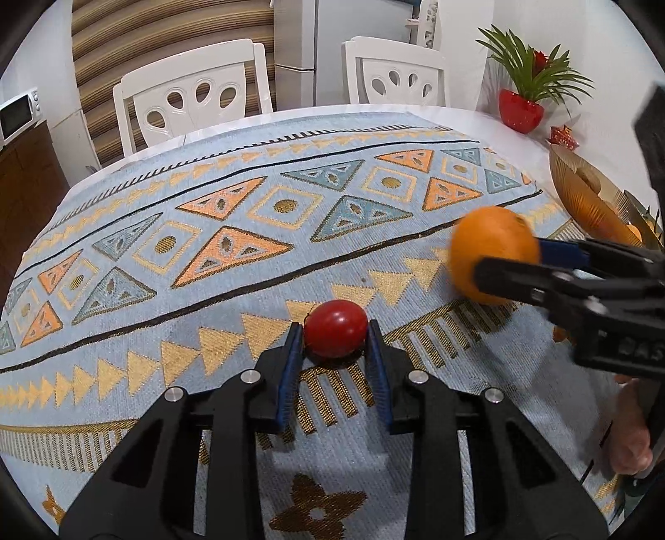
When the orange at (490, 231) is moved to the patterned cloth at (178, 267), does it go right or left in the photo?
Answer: left
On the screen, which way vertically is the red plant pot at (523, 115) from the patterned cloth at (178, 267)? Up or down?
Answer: up
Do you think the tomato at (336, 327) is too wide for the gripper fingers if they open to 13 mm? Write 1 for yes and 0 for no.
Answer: 1
